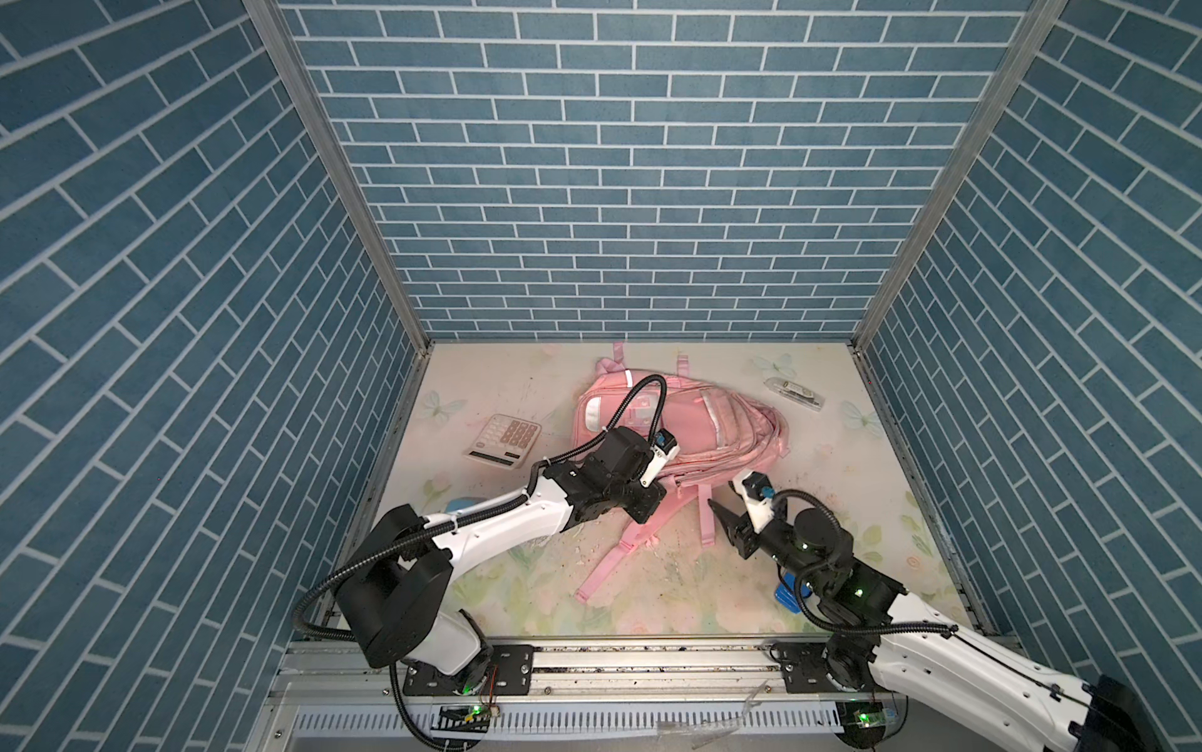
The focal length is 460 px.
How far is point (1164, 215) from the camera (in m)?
0.571
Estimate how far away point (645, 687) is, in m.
0.745
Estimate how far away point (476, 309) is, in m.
1.196
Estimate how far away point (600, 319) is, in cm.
122.2
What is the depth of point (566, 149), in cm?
88.4
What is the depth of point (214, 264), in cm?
63.3
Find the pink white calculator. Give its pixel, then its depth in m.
(504, 440), 1.011 m
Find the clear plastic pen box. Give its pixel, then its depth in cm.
(801, 394), 111.4 cm
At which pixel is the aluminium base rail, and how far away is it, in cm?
(563, 676), 75.5 cm
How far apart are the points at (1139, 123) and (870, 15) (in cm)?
39.3
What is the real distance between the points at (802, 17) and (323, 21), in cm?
75.7
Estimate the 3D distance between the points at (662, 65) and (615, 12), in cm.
10.6
